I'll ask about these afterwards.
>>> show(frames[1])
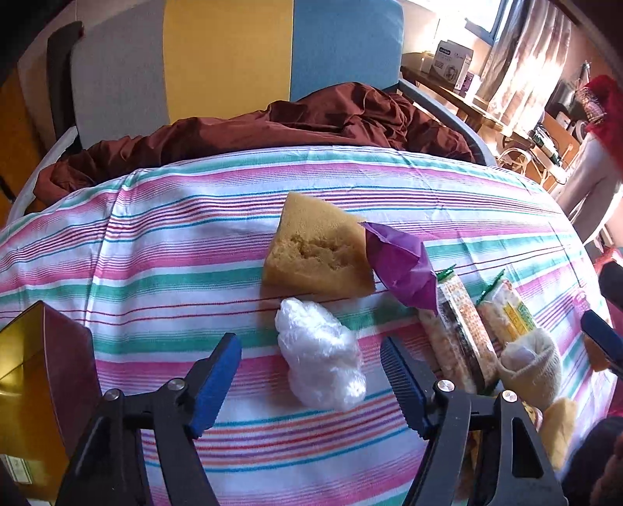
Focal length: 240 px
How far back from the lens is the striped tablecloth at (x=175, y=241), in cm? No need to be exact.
17 centimeters
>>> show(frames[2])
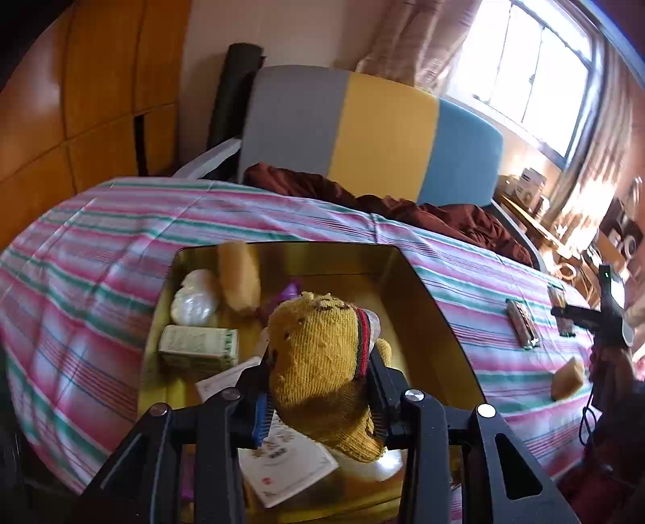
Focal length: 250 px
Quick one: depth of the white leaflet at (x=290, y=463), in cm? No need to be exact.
12 centimeters
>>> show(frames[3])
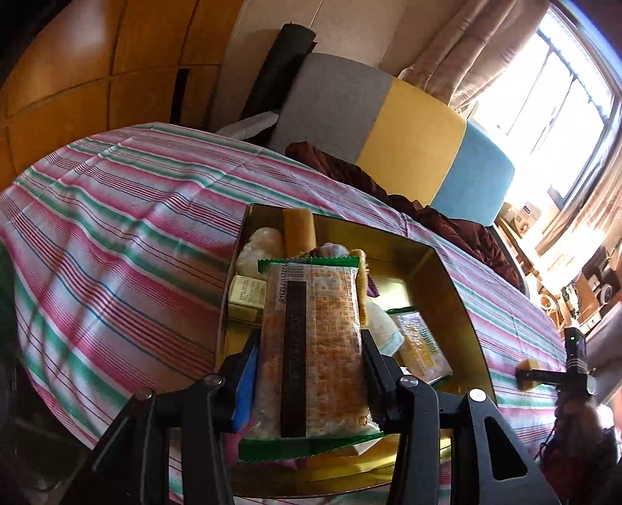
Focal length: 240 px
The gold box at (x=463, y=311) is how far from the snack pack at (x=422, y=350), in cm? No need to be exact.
9 centimeters
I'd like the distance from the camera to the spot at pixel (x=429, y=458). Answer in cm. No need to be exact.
4 centimeters
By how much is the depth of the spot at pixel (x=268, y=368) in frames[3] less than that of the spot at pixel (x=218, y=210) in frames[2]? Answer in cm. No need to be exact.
31 centimeters
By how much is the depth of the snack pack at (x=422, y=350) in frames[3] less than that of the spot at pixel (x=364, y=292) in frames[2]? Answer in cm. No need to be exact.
9 centimeters
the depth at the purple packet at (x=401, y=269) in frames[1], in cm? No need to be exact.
13 centimeters
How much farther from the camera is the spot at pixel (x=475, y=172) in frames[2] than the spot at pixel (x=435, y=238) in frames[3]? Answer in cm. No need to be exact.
37 centimeters
